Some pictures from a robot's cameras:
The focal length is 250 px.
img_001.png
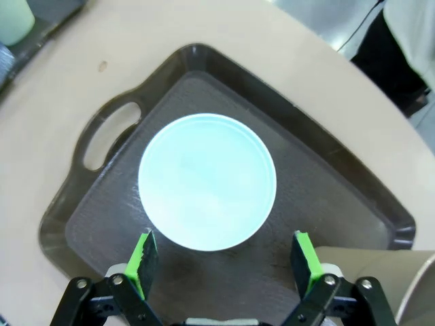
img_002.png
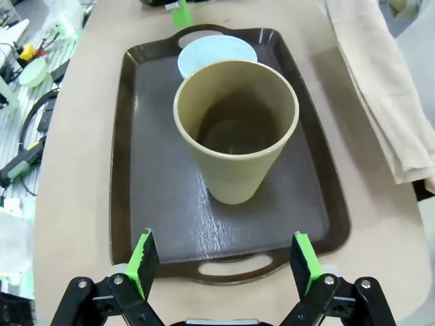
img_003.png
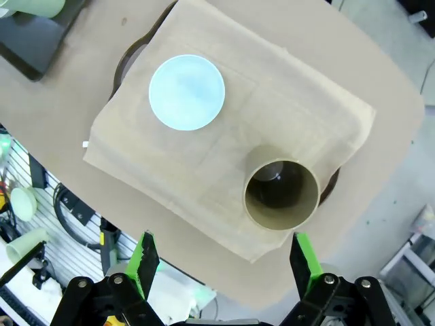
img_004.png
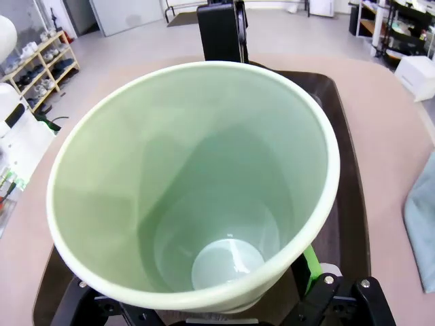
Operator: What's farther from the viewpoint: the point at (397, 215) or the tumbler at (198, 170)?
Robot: the point at (397, 215)
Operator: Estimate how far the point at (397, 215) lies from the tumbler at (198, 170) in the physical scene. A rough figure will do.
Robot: 20 cm
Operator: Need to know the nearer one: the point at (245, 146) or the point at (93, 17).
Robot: the point at (245, 146)
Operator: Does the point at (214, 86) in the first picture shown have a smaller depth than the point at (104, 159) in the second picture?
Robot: yes
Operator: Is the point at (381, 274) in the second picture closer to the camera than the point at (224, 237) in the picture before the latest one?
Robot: yes
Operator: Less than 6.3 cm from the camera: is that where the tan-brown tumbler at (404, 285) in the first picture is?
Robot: no
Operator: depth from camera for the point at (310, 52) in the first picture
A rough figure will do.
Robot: 30 cm
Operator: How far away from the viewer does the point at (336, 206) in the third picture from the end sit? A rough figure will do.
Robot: 28 cm
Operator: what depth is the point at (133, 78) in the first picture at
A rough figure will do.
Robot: 26 cm
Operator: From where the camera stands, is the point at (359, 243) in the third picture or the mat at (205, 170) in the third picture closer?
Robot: the mat at (205, 170) in the third picture
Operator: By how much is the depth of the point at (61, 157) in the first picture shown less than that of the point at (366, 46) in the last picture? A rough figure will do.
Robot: 187 cm
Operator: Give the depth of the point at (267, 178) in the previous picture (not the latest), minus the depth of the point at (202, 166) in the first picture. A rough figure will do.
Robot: 21 cm
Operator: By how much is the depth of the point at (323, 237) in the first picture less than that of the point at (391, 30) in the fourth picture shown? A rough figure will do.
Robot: 132 cm
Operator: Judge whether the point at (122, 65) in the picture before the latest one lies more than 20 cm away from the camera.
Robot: yes
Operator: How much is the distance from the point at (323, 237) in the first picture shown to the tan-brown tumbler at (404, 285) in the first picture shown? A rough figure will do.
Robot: 16 cm
